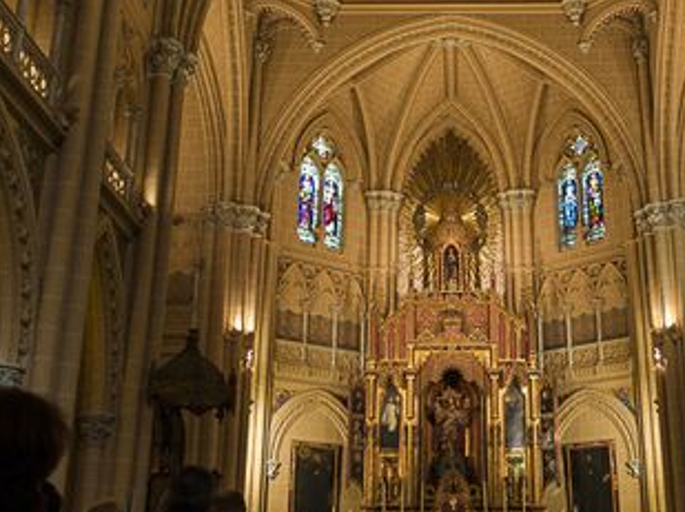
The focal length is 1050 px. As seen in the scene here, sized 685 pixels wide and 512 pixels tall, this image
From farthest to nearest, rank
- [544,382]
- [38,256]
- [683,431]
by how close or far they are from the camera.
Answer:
[544,382] > [683,431] > [38,256]

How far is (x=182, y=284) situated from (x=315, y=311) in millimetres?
5205

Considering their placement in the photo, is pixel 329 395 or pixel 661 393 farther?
pixel 329 395

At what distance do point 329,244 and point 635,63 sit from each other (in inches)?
428

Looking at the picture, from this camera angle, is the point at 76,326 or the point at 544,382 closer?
the point at 76,326

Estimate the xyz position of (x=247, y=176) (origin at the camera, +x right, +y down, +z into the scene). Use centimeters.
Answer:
(-256, -218, 2881)

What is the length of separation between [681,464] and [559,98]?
13.1 m

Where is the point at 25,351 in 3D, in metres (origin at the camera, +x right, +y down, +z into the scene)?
(-4.04, 1.21, 13.99)

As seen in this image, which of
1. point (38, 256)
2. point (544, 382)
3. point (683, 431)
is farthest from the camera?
point (544, 382)

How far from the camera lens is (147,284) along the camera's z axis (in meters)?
18.8

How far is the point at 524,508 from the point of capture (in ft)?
94.5

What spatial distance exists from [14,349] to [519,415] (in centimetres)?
1891

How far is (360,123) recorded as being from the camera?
3398cm

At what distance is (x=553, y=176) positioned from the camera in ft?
110

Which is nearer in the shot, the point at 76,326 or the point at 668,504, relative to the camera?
the point at 76,326

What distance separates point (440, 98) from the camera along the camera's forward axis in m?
34.0

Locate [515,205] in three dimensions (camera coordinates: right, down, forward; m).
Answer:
(5.49, -1.62, 33.04)

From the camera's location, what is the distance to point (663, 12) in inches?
1046

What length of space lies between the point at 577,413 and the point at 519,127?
942 cm

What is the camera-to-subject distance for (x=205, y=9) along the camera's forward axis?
2139 cm

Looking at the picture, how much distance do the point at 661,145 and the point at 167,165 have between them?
1409cm

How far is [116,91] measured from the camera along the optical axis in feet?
61.8

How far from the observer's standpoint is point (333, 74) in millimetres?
30182
